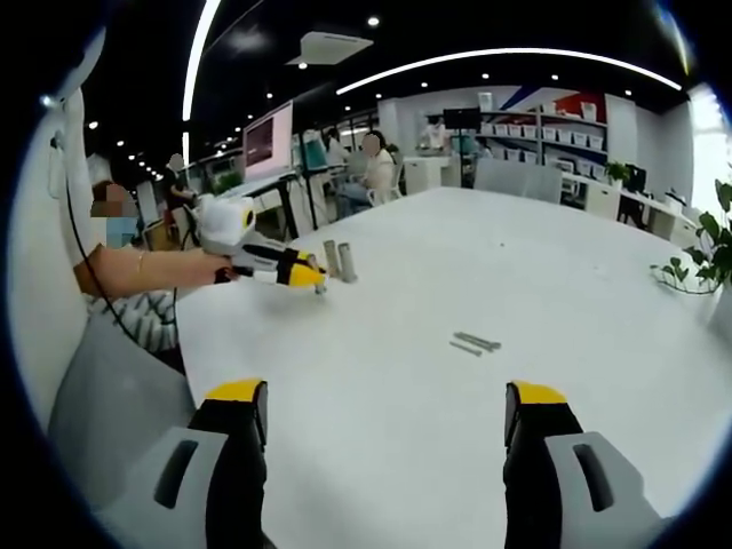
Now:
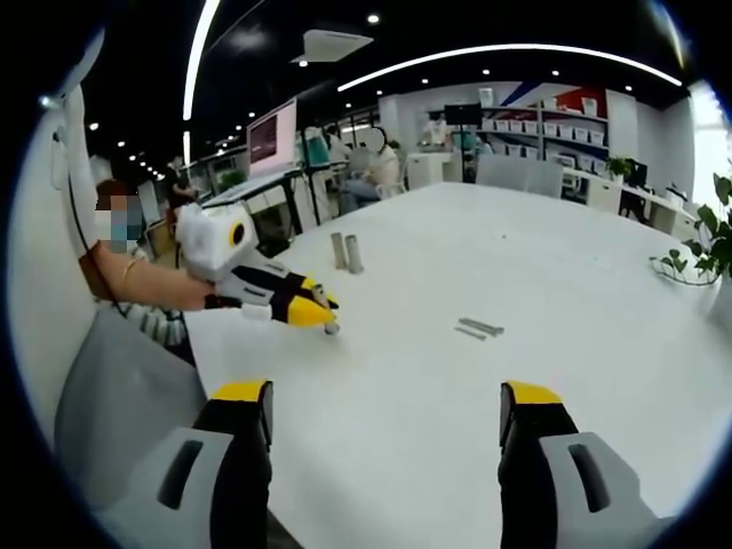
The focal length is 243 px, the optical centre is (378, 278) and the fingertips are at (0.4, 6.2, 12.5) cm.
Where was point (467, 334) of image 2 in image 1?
[462, 350]
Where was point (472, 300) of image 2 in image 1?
[469, 310]
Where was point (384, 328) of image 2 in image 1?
[377, 340]
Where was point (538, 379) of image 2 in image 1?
[540, 381]
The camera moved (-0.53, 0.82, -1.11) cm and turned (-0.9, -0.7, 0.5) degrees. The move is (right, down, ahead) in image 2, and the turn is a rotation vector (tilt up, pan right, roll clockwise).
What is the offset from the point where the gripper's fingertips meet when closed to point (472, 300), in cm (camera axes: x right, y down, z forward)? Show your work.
Same point in image 1: (469, 310)
Lens distortion: small
Without the rotation = (469, 310) rotated by (0.9, 0.7, -0.5) degrees = (472, 305)
Disparity in y = 305 - 300 = 5 px, too small to triangulate
Estimated depth: about 31.5 cm
Right of the camera: about 13.0 cm
Down from the camera: about 2.9 cm
Offset = (right, down, depth) - fingertips = (13.0, 2.9, 31.5) - (0.4, 6.2, 12.5) = (12.6, -3.3, 19.0) cm
Would the fingertips close on that exact spot? no
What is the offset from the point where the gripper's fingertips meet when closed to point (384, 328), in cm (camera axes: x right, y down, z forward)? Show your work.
Same point in image 1: (377, 340)
Lens distortion: small
Without the rotation = (377, 340) rotated by (0.9, 0.7, -0.5) degrees = (380, 336)
Disparity in y = 336 - 328 = 8 px, too small to triangulate
Estimated depth: about 29.1 cm
Right of the camera = (x - centre x) * depth / focal length = (384 - 378) * 29.1 / 243 = 0.7 cm
Down from the camera = (y - centre y) * depth / focal length = (328 - 278) * 29.1 / 243 = 6.0 cm
Offset = (right, down, depth) - fingertips = (0.7, 6.0, 29.1) - (0.4, 6.2, 12.5) = (0.3, -0.2, 16.6) cm
Would the fingertips close on that exact spot? no
